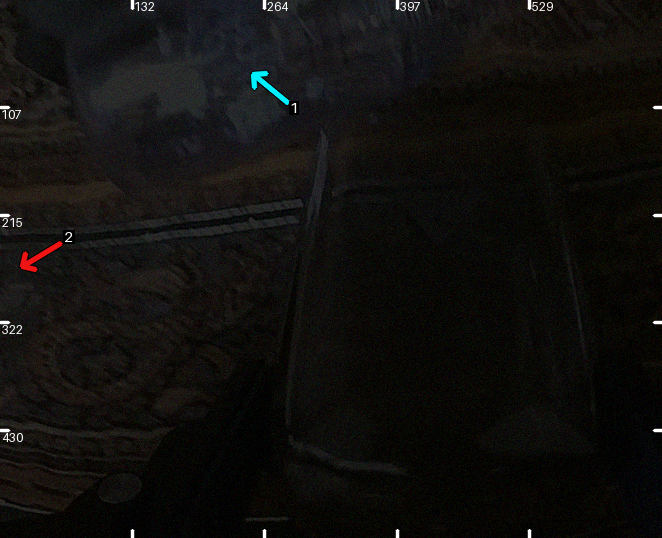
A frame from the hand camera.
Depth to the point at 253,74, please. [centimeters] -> 18.2 centimetres
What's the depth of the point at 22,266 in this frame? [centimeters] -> 22.1 centimetres
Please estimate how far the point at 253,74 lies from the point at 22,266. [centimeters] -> 12.1 centimetres
